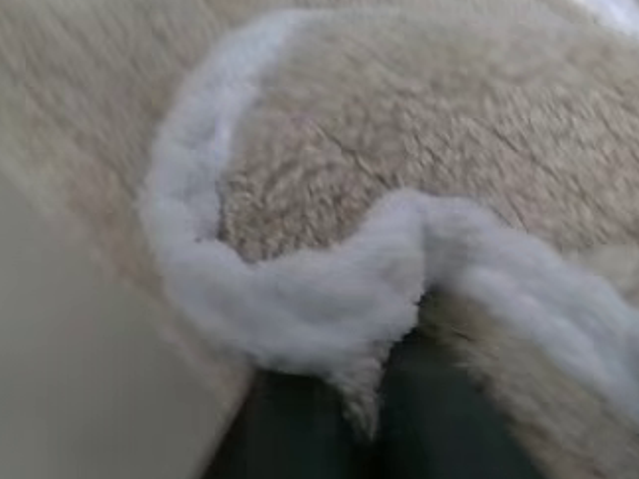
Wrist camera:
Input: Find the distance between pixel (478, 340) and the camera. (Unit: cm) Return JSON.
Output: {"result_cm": 8}
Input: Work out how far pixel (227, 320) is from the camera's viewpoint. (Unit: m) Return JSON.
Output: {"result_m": 0.08}
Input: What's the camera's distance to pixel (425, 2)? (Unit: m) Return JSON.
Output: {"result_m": 0.11}
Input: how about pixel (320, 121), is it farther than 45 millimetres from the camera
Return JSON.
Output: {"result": true}
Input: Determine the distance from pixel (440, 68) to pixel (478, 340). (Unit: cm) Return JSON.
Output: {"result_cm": 4}
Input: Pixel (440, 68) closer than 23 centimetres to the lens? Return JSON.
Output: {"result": true}
